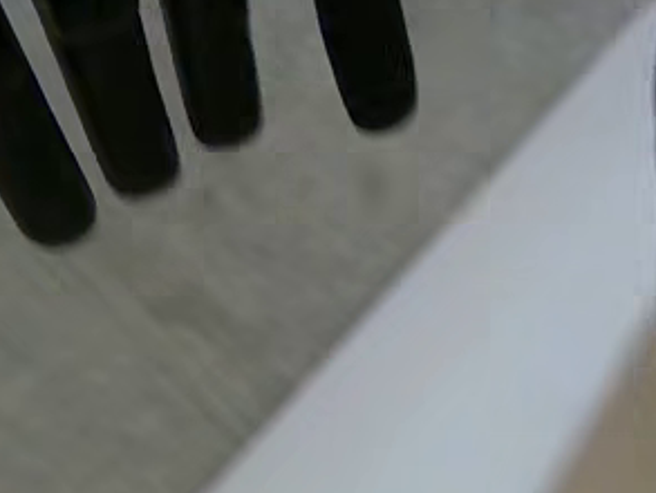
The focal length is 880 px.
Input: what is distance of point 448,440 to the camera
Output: 428 mm.
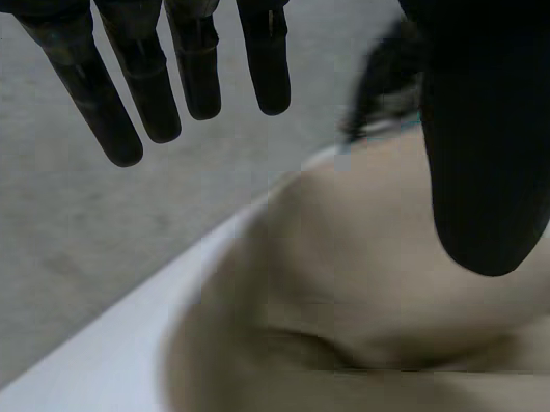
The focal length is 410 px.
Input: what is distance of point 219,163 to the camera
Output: 817 mm.
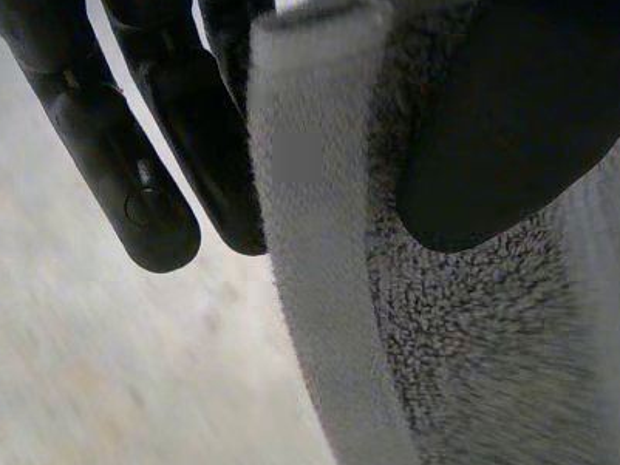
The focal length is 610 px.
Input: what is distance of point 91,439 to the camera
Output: 567 mm.
